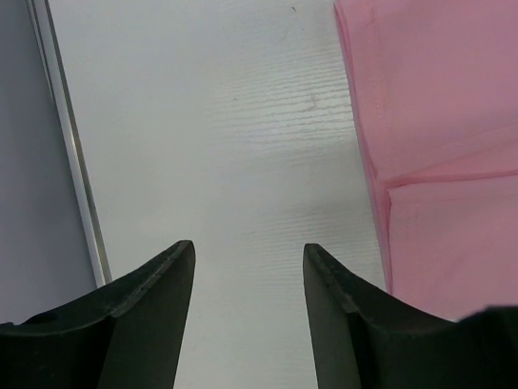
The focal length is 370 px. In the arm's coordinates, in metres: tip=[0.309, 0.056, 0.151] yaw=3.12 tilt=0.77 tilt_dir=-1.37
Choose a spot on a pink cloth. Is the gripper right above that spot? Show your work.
Pink cloth: pixel (457, 57)
Going straight down, the gripper lands at: (294, 205)
Gap right in the image: about 0.106 m
Gap up in the image: about 0.101 m
Image right, in the arm's axes = (cos(yaw), sin(yaw)) = (cos(3.12), sin(3.12)) = (-1.000, 0.022)
Image up, in the arm's axes = (-sin(yaw), cos(yaw)) = (-0.022, -1.000)
Move = gap right * image right + gap up * image up = 0.106 * (-1.000, 0.022) + 0.101 * (-0.022, -1.000) = (-0.108, -0.099) m
Goal = tip + move = (0.309, 0.056) + (-0.108, -0.099) = (0.201, -0.043) m
Distance to move = sqrt((-0.108)^2 + (-0.099)^2) = 0.147 m
Lined up (within 0.02 m)? 0.147 >= 0.02, so no
